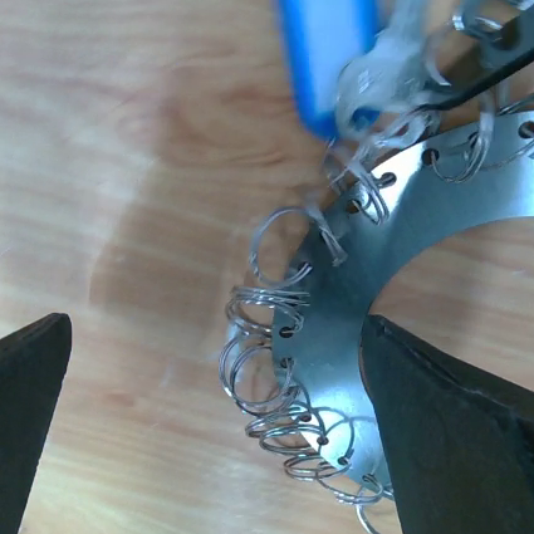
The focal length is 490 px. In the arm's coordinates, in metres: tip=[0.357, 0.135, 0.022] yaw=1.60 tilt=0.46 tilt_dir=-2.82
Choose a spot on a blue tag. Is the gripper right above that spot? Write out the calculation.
Blue tag: pixel (327, 1)
Where the gripper would land: (218, 314)
Error right in the image ≈ 0.028 m
Error up in the image ≈ 0.088 m
Image right, in the arm's axes = (cos(yaw), sin(yaw)) = (cos(1.60), sin(1.60)) = (-0.029, 1.000)
Image up, in the arm's axes = (-sin(yaw), cos(yaw)) = (-1.000, -0.029)
Move = error right × image right + error up × image up = 0.028 × (-0.029, 1.000) + 0.088 × (-1.000, -0.029) = (-0.089, 0.025) m
New position = tip + move = (0.357, 0.135) + (-0.089, 0.025) = (0.268, 0.160) m
Length of the move = √((-0.089)² + 0.025²) = 0.092 m
Lined up (within 0.02 m)? 0.092 ≥ 0.02, so no
